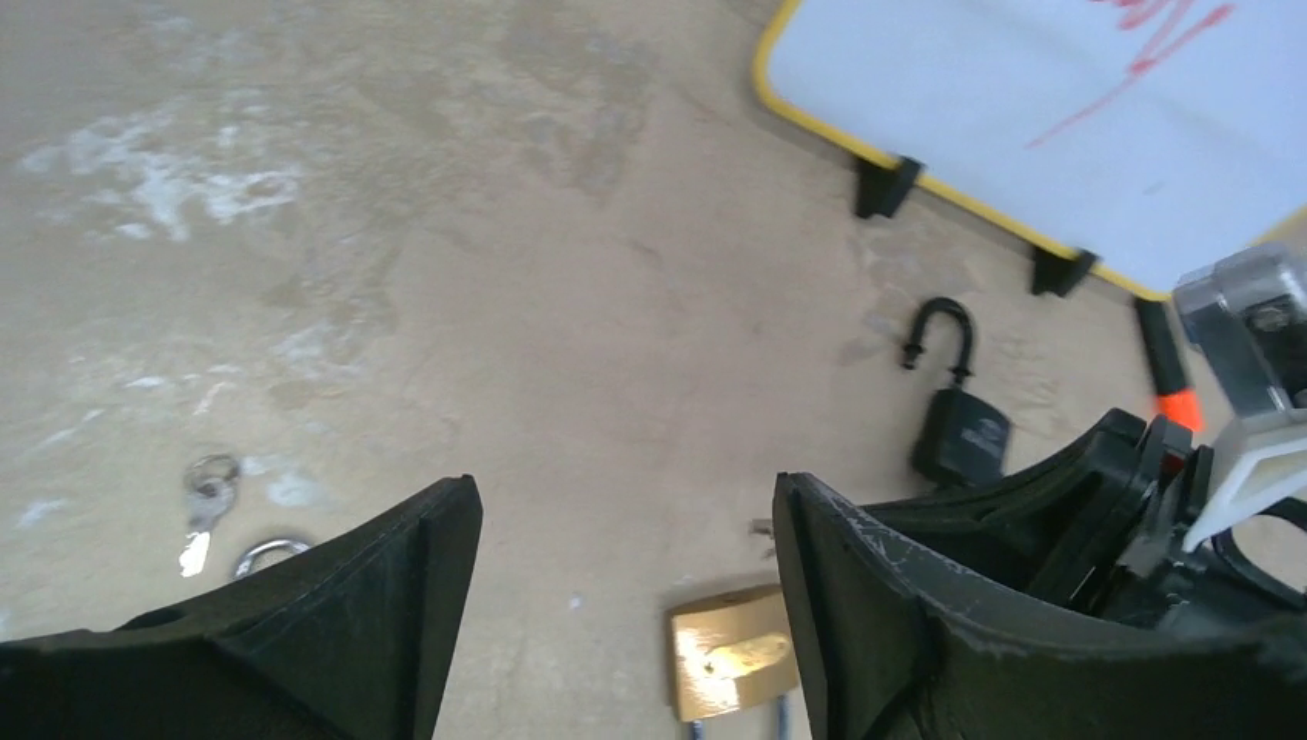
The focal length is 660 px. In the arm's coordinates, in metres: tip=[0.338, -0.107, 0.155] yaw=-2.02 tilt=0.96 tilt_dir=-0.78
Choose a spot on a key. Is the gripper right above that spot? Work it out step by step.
Key: pixel (210, 478)
Where the gripper would land: (497, 453)
Gap right in the image ≈ -0.102 m
Gap up in the image ≈ -0.007 m
Image right, in the arm's axes = (cos(yaw), sin(yaw)) = (cos(-2.02), sin(-2.02)) = (-0.434, -0.901)
Image up, in the arm's axes = (-sin(yaw), cos(yaw)) = (0.901, -0.434)
Move = gap right * image right + gap up * image up = -0.102 * (-0.434, -0.901) + (-0.007) * (0.901, -0.434) = (0.038, 0.095) m
Target = tip + move = (0.338, -0.107) + (0.038, 0.095) = (0.376, -0.012) m
Distance to move = sqrt(0.038^2 + 0.095^2) = 0.102 m
Lined up (within 0.02 m)? 0.102 >= 0.02, so no
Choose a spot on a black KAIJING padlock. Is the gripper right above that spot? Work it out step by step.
Black KAIJING padlock: pixel (959, 447)
Where the gripper would land: (497, 453)
Gap right in the image ≈ 0.243 m
Gap up in the image ≈ -0.002 m
Image right, in the arm's axes = (cos(yaw), sin(yaw)) = (cos(-2.02), sin(-2.02)) = (-0.434, -0.901)
Image up, in the arm's axes = (-sin(yaw), cos(yaw)) = (0.901, -0.434)
Move = gap right * image right + gap up * image up = 0.243 * (-0.434, -0.901) + (-0.002) * (0.901, -0.434) = (-0.107, -0.218) m
Target = tip + move = (0.338, -0.107) + (-0.107, -0.218) = (0.231, -0.325) m
Distance to move = sqrt((-0.107)^2 + (-0.218)^2) = 0.243 m
Lined up (within 0.02 m)? 0.243 >= 0.02, so no
